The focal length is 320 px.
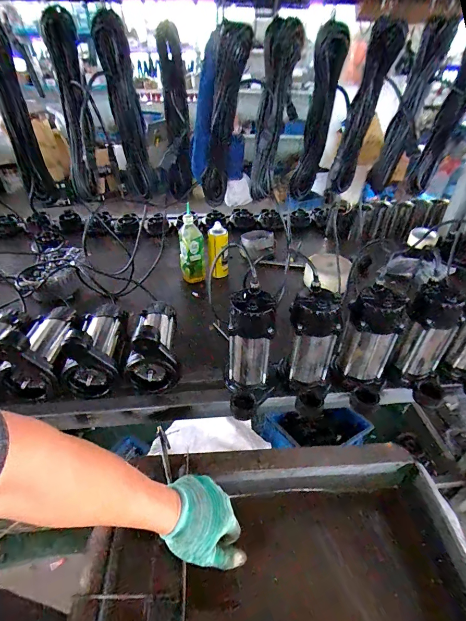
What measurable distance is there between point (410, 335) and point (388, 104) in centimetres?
54.2

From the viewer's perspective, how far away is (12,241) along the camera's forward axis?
125.4cm

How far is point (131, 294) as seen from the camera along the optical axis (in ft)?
3.270

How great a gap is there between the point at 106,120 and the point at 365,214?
0.992 metres

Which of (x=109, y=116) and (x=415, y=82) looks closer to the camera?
(x=415, y=82)

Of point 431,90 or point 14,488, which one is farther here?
point 431,90

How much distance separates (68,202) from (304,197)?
0.952m

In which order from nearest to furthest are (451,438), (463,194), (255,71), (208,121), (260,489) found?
(260,489) → (255,71) → (208,121) → (463,194) → (451,438)

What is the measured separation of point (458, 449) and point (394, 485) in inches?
33.86

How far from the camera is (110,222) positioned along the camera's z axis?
1413mm

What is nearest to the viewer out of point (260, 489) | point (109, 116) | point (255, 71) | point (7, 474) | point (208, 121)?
point (7, 474)

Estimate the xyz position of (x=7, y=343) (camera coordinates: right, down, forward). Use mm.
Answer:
(-435, 64, 618)

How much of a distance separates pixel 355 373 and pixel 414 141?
0.605 m

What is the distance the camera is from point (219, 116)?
748 mm

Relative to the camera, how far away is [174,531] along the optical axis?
440 millimetres

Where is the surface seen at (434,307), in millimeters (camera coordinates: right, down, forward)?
(401, -7, 636)

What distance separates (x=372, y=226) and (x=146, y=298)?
974mm

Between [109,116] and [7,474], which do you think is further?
[109,116]

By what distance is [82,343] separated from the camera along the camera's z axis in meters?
0.622

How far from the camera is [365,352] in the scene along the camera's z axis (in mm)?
661

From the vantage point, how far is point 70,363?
64.2 centimetres

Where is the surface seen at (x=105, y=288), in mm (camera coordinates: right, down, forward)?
(-391, -68, 985)

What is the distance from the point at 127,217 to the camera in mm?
1334
